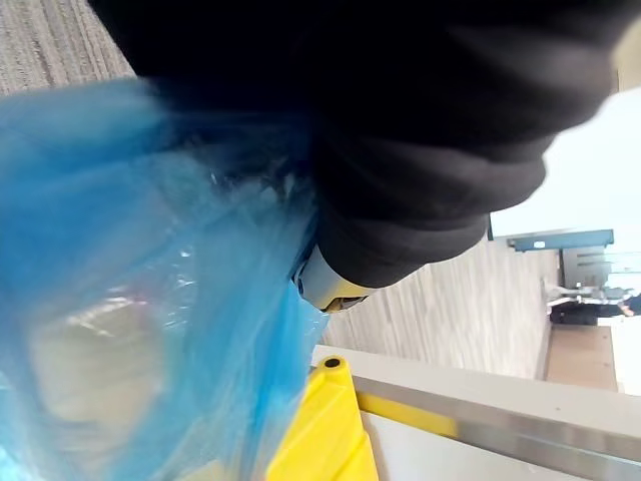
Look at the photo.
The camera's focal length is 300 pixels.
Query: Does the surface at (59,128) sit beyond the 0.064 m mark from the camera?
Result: Yes.
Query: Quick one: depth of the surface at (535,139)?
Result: 6.3 cm.
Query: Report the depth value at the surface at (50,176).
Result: 10.1 cm.
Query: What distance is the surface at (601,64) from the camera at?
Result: 5.2 cm.
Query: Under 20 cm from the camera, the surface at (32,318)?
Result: Yes.
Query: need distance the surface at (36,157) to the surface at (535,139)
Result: 14.3 cm.
